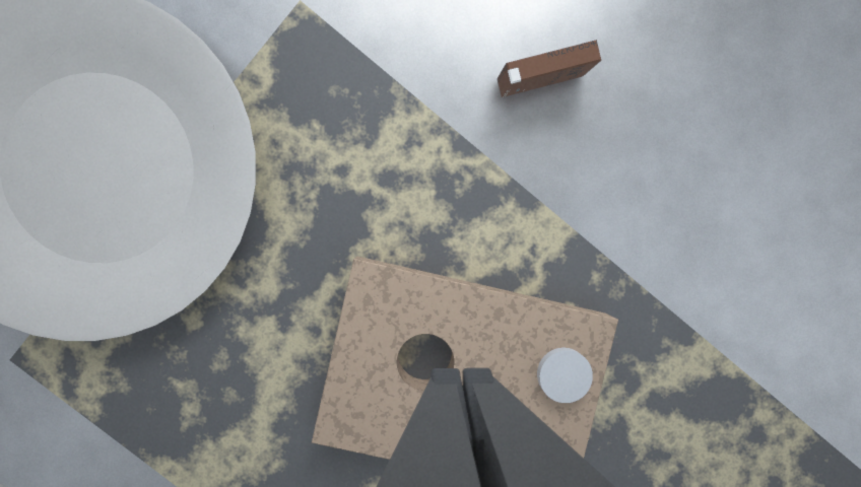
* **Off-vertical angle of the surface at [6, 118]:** 69°
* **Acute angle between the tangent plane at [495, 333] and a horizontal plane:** 0°
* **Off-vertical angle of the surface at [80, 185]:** 90°
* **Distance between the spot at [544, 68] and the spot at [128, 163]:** 24.1 cm
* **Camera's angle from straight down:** 3°
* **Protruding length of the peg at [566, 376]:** 0.6 cm
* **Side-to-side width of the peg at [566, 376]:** 3.0 cm
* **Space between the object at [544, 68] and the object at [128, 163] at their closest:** 14.2 cm
